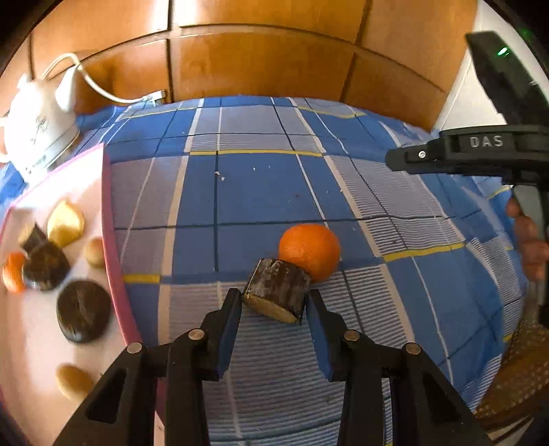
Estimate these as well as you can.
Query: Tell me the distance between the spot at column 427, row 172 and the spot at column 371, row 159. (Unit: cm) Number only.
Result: 16.8
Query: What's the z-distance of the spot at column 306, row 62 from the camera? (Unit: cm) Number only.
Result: 32.9
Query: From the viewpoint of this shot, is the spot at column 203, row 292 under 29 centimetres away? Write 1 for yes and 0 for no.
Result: 1
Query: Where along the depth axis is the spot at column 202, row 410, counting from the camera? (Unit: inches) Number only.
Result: 1.7
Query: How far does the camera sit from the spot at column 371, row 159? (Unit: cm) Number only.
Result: 27.3
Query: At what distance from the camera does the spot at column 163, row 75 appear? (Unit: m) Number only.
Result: 0.289
